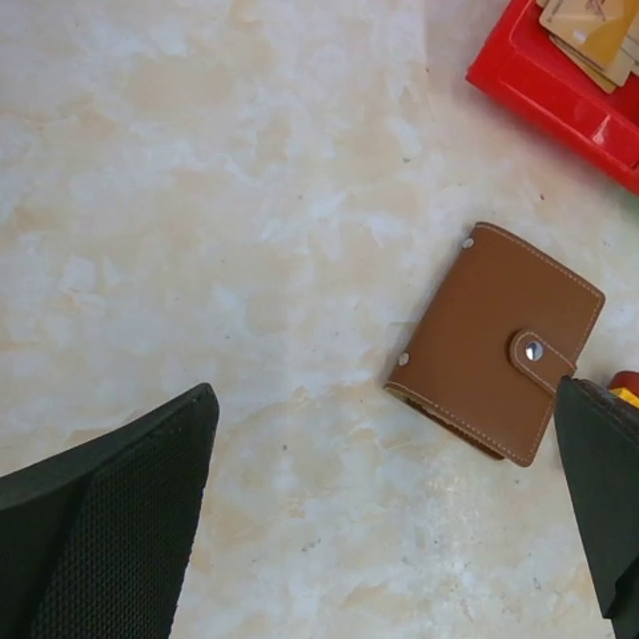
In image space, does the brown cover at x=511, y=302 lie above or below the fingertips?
Above
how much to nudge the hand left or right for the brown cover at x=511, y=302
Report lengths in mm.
Right: 59mm
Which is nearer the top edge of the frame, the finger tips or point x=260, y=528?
The finger tips
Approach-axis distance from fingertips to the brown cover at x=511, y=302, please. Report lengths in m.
0.11m
